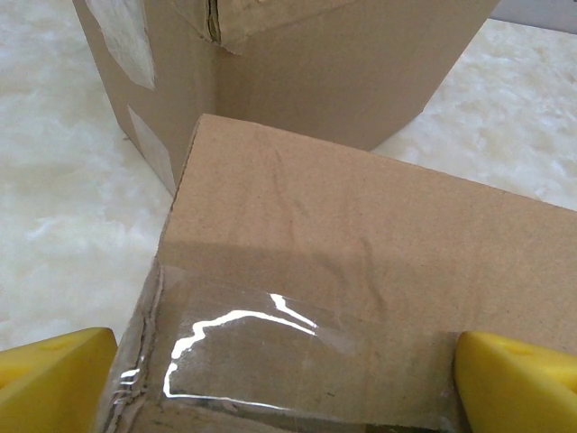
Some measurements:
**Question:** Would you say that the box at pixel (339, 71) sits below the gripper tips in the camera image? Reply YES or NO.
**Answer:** NO.

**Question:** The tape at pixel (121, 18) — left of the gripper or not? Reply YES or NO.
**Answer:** YES.

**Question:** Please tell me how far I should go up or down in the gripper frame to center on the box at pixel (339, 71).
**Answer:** 2.5 inches up.

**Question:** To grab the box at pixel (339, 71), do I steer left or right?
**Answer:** Right.

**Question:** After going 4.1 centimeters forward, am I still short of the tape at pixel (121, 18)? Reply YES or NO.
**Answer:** YES.

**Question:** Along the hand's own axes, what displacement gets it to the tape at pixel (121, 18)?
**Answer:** 2.5 inches to the left / 3.2 inches up / 3.4 inches forward.

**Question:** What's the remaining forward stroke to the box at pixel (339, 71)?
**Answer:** About 3.6 inches.

